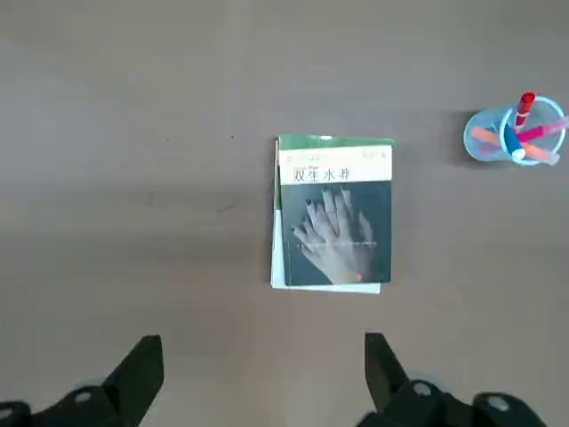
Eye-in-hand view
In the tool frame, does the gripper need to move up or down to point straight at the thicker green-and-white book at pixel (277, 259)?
Down.
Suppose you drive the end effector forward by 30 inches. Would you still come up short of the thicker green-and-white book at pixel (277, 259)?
No.
